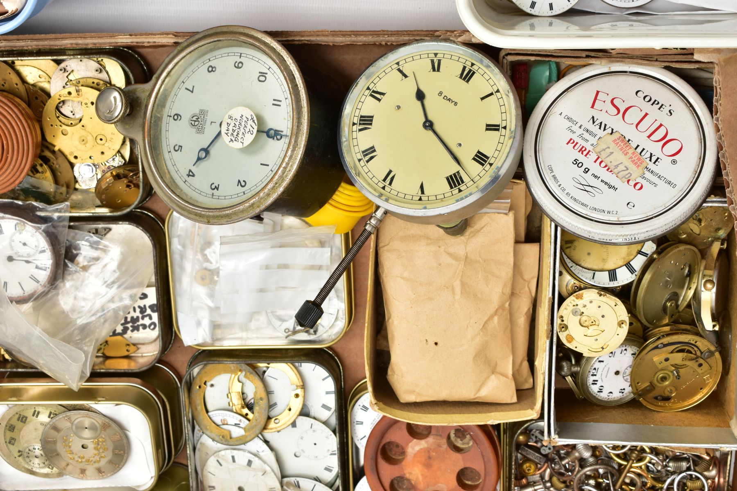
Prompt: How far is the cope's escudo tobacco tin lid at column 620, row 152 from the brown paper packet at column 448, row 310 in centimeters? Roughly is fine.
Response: Around 12 cm

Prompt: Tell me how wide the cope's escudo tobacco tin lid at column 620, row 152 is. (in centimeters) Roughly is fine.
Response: Around 10 cm

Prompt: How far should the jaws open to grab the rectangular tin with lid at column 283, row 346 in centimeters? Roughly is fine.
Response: Around 12 cm

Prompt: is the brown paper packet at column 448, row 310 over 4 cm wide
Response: Yes

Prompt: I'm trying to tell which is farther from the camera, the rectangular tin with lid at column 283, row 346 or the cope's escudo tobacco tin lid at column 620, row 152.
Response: The rectangular tin with lid

